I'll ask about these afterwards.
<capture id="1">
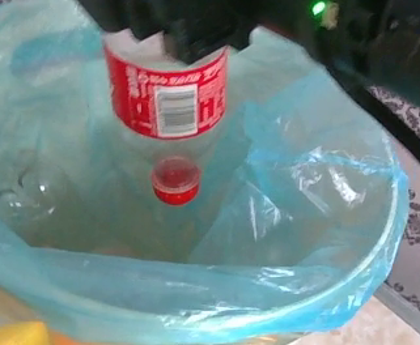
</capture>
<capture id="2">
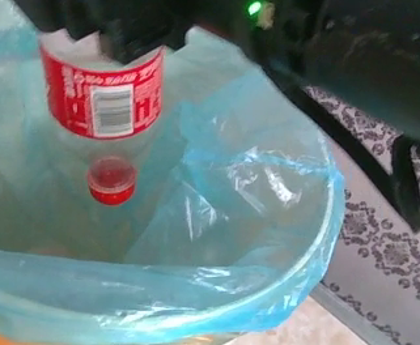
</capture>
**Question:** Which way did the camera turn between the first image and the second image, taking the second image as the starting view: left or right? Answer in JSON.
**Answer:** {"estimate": "left"}

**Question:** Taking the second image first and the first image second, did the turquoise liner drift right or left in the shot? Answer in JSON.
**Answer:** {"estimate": "right"}

